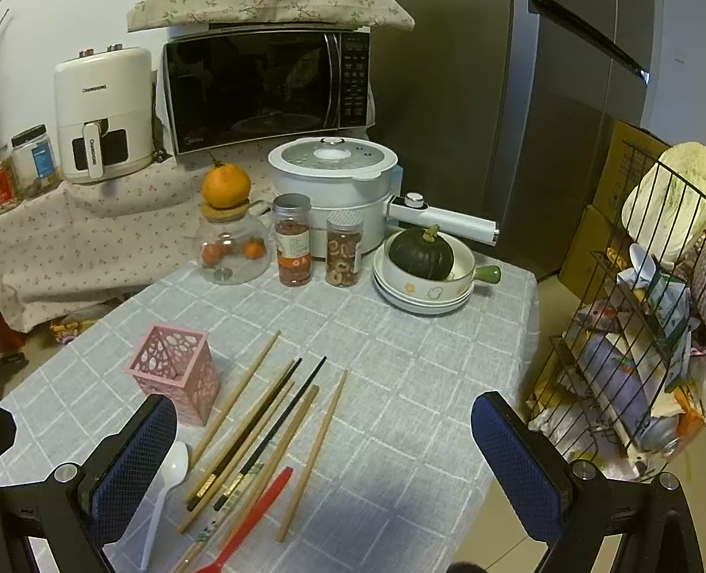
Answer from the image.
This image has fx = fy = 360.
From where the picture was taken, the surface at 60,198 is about 55.6 centimetres away.
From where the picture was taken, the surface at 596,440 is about 41.8 centimetres away.
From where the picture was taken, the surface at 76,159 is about 54.7 centimetres away.
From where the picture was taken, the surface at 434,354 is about 49.3 centimetres away.
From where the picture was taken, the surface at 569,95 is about 62.6 centimetres away.
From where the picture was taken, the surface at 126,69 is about 51.4 centimetres away.
